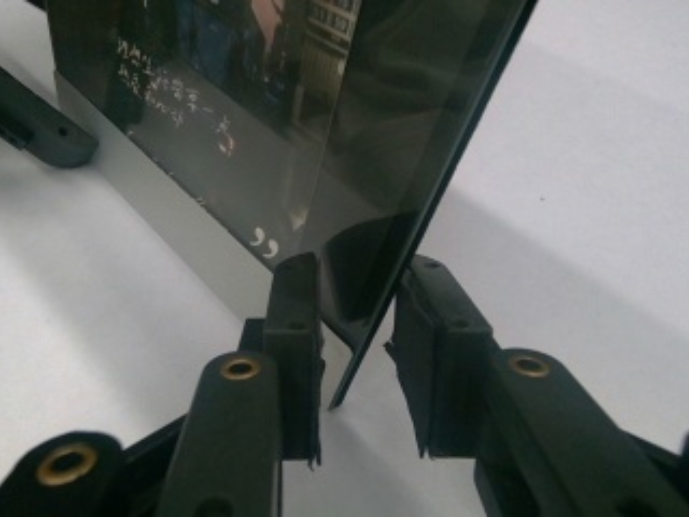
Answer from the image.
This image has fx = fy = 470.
Say which is more distant from the camera: the spot at (371, 423) or the spot at (388, 207).
spot at (371, 423)
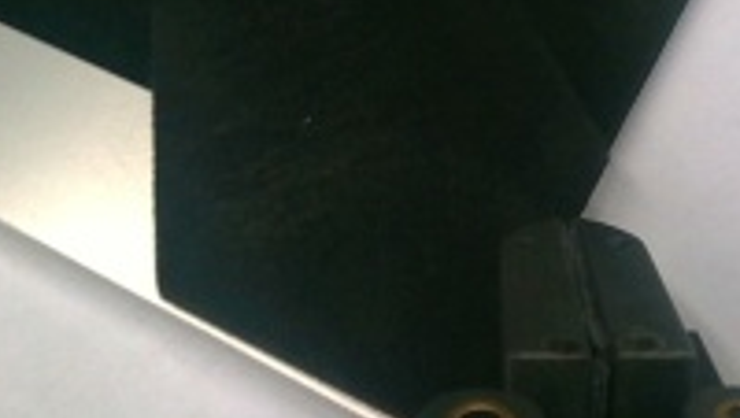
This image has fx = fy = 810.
Say which is more distant from the camera: the spot at (109, 209) or the spot at (601, 305).
spot at (109, 209)
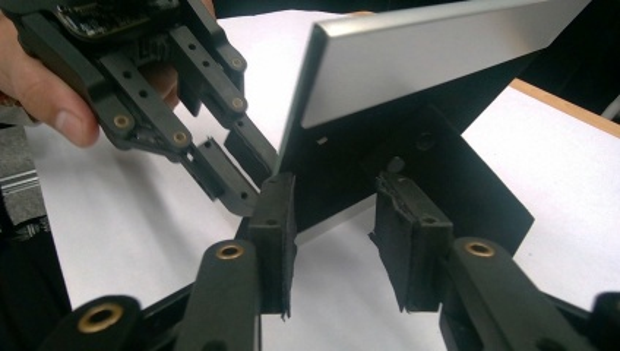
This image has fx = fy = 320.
Say which is more distant from the camera: the spot at (208, 202) or the spot at (606, 129).
spot at (606, 129)
